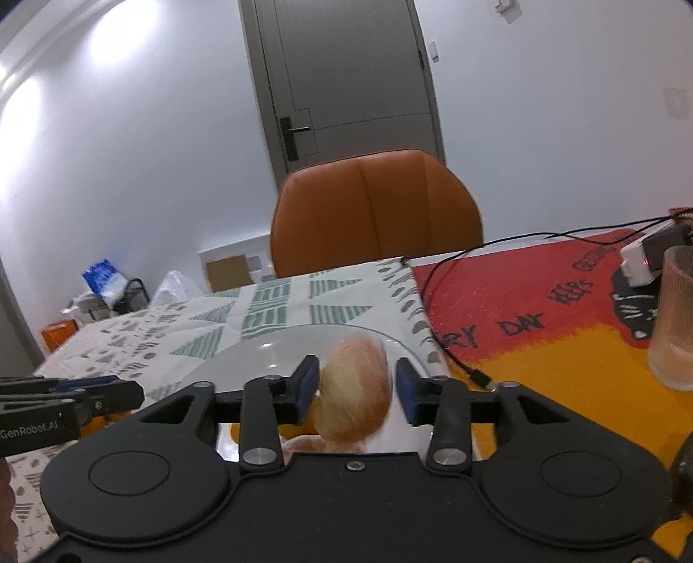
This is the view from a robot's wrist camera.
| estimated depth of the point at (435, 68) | 1.3 meters |
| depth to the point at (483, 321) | 0.3 meters |
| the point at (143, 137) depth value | 1.4 meters |
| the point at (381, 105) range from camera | 1.5 meters |
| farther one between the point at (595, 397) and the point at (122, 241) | the point at (122, 241) |
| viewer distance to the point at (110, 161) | 1.4 meters |
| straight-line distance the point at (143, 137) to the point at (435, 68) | 1.6 meters |
